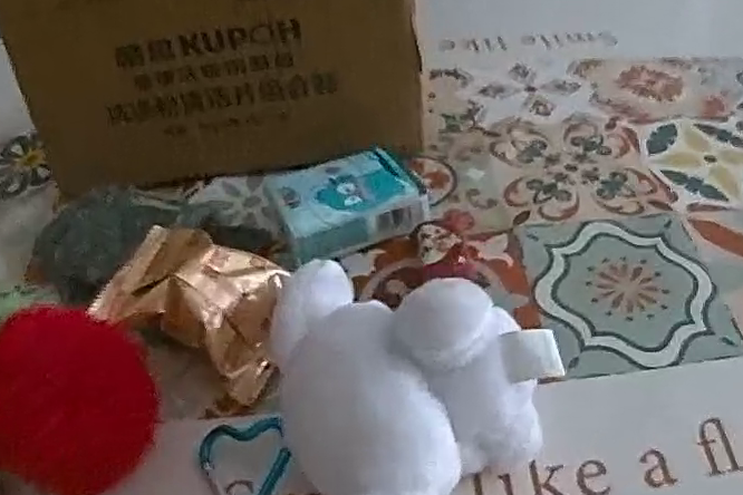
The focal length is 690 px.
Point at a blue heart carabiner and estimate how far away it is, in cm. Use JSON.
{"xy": [244, 467], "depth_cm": 26.4}
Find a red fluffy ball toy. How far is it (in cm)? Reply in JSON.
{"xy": [68, 399], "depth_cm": 22.3}
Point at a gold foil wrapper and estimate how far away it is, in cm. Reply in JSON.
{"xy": [196, 300], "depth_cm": 27.8}
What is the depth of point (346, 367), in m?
0.227
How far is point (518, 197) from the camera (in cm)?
36.4
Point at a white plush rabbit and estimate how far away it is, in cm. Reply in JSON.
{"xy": [420, 425], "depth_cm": 21.3}
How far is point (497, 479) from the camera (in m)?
0.247
